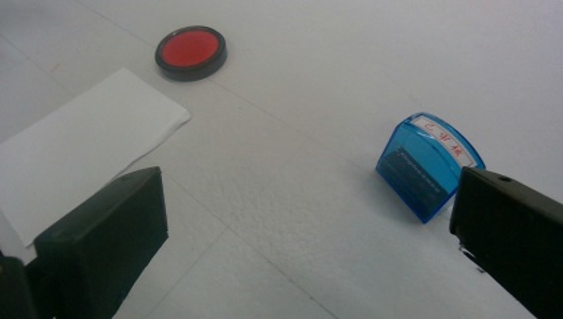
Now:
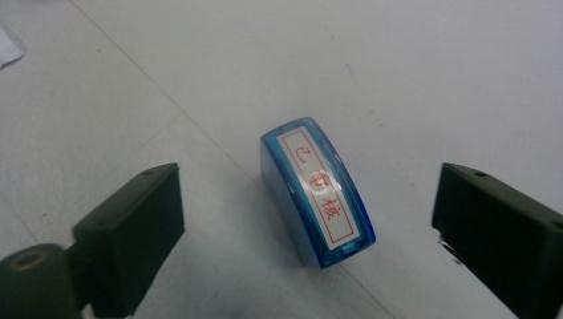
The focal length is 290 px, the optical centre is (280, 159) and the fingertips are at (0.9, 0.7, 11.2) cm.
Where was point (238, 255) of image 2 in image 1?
[375, 222]
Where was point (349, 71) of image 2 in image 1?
[413, 99]
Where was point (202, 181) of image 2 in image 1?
[335, 178]
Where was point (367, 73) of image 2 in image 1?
[425, 99]
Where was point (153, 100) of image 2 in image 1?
[286, 133]
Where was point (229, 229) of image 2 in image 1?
[364, 206]
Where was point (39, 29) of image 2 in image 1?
[197, 100]
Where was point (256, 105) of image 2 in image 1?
[357, 127]
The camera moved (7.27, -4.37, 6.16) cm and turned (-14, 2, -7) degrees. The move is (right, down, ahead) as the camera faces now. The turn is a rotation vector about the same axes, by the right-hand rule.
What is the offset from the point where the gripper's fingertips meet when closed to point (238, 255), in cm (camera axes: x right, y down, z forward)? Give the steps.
Match in image 1: (375, 222)
Lens distortion: small
Without the rotation = (375, 222) rotated by (14, -2, 7) degrees = (358, 160)
Shift in x = 358 - 238 = 120 px
Pixels from centre = 358 - 280 = 78 px
Depth = (focal length * move right - pixels from centre * move ahead) / shift = (290 * 7.27 - 78 * 6.16) / 120 = (2108.3 - 480.48) / 120 = 1627.82 / 120 = 13.6 cm
Right of the camera = (x - centre x) * depth / focal length = (238 - 280) * 13.6 / 290 = -2.0 cm
Down from the camera = (y - centre y) * depth / focal length = (255 - 159) * 13.6 / 290 = 4.5 cm
From the fingertips = (right, down, depth) - fingertips = (-2.0, 4.5, 13.6) - (0.9, 0.7, 11.2) = (-2.9, 3.8, 2.4) cm
Is that point where the fingertips would close? no
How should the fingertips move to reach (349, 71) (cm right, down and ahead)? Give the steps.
Match in image 1: (413, 99)
Lens distortion: small
Without the rotation = (413, 99) rotated by (14, -2, 7) degrees = (422, 39)
Shift in x = 422 - 349 = 73 px
Pixels from centre = 422 - 280 = 142 px
Depth = (focal length * move right - pixels from centre * move ahead) / shift = (290 * 7.27 - 142 * 6.16) / 73 = (2108.3 - 874.72) / 73 = 1233.58 / 73 = 16.9 cm
Right of the camera = (x - centre x) * depth / focal length = (349 - 280) * 16.9 / 290 = 4.0 cm
Down from the camera = (y - centre y) * depth / focal length = (71 - 159) * 16.9 / 290 = -5.1 cm
From the fingertips = (right, down, depth) - fingertips = (4.0, -5.1, 16.9) - (0.9, 0.7, 11.2) = (3.1, -5.8, 5.7) cm
Is that point where the fingertips would close? no
